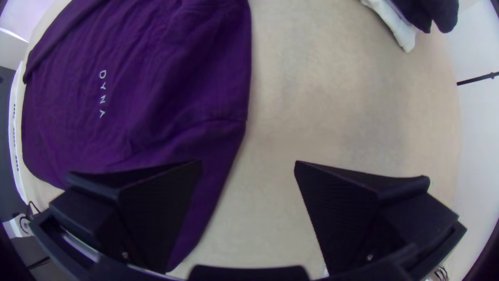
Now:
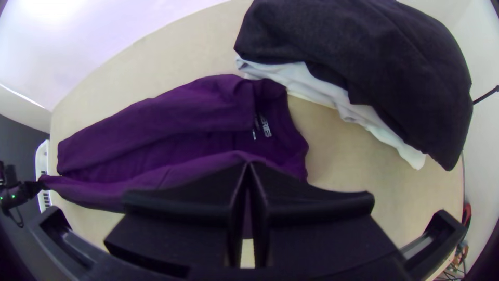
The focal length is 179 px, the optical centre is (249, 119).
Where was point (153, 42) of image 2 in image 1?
out of view
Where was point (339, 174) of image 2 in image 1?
[300, 13]
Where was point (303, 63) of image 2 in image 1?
out of view
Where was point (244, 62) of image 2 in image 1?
out of view
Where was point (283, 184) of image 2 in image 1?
on the gripper
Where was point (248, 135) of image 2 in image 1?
out of view
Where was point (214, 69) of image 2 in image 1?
out of view
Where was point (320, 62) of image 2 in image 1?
out of view
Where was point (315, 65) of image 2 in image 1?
out of view
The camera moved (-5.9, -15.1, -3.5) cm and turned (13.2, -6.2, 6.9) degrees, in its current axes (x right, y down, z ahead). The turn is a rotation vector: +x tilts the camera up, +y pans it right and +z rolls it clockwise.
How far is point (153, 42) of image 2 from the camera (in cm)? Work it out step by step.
Same point in image 1: out of view, so can't triangulate
Depth: about 32.6 cm
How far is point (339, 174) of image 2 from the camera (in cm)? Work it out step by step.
Same point in image 1: (300, 13)
Lens distortion: too large to triangulate
Depth: about 20.7 cm
